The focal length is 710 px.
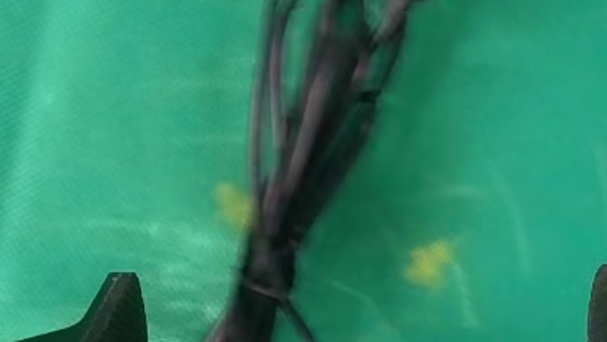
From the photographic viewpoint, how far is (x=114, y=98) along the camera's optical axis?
0.608 feet

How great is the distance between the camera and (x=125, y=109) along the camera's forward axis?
0.186 meters

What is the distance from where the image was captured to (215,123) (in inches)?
7.53

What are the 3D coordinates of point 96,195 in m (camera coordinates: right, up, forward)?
(-0.053, -0.007, 0.185)

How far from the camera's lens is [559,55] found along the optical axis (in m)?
0.209

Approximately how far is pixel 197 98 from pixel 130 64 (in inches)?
0.73

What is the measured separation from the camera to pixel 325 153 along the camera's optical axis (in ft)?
0.643

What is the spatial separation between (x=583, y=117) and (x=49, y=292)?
6.26 inches

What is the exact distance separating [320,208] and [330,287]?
23mm

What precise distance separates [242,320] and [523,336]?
0.284 feet

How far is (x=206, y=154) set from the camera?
191 millimetres

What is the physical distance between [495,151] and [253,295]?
8.1cm

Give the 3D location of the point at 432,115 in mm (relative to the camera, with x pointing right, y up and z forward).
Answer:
(37, 15, 203)

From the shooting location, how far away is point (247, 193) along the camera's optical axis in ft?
0.635

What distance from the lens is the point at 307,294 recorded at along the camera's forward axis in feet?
0.653

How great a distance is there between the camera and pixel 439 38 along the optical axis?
0.666 feet

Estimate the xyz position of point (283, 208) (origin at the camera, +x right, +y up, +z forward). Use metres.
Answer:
(-0.005, -0.010, 0.193)

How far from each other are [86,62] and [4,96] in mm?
22
